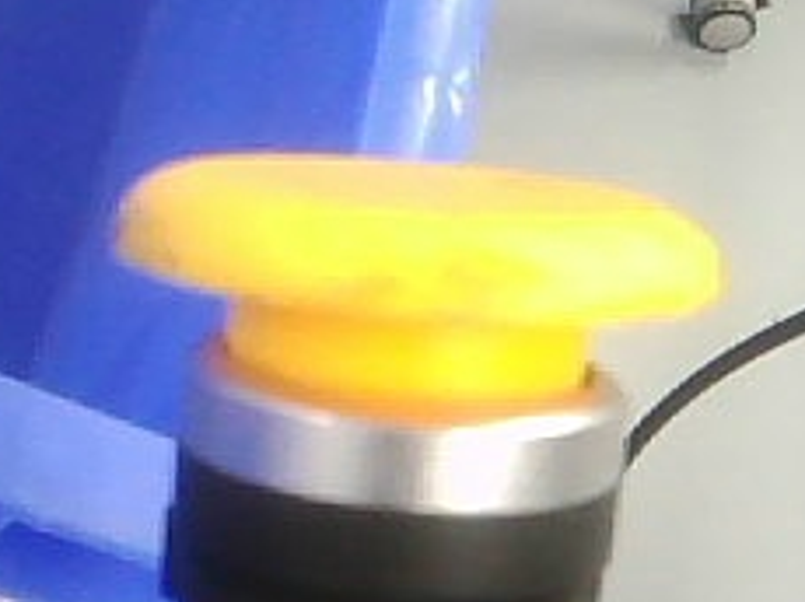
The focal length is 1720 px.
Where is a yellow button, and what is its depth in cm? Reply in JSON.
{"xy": [397, 285], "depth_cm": 9.5}
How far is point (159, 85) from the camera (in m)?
0.390
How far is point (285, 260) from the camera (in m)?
0.097
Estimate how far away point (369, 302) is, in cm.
9.6
